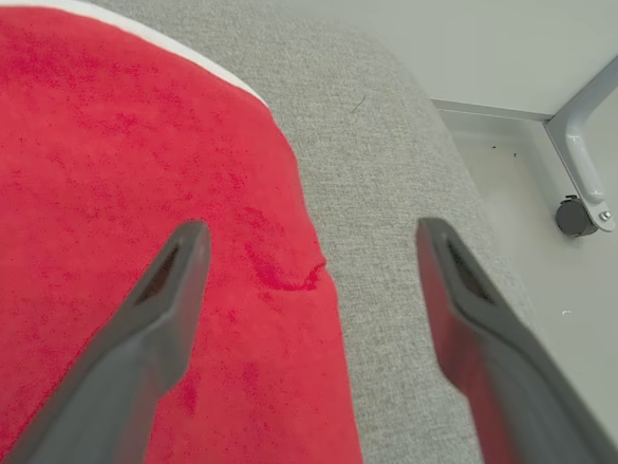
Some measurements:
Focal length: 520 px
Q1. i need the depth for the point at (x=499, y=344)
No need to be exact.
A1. 81 millimeters

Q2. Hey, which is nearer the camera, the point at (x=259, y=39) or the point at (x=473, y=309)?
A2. the point at (x=473, y=309)

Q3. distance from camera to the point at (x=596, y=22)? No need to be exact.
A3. 719 millimeters

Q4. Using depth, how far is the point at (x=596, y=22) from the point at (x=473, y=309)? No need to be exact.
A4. 797 millimeters

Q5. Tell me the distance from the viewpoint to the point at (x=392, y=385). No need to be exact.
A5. 196 millimeters

